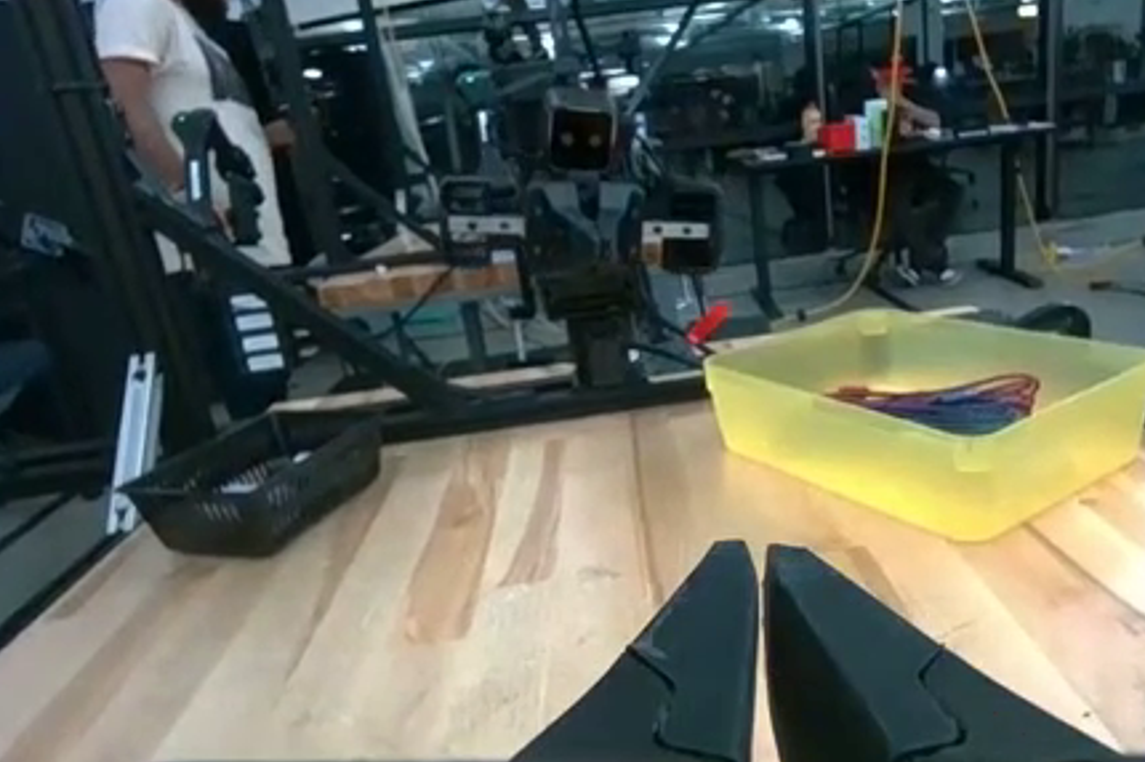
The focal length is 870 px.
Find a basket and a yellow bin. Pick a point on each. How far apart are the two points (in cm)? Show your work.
Basket: at (230, 499), depth ≈ 54.6 cm
Yellow bin: at (965, 483), depth ≈ 46.4 cm
Gap across the image ≈ 43.8 cm
Depth gap = 54.6 − 46.4 = 8.2 cm
Total distance = √(gap across the image² + depth gap²) = √(43.8² + 8.2²) = 44.6 cm
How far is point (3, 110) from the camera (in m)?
3.02
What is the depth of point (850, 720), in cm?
7.4
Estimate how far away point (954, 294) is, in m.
4.30
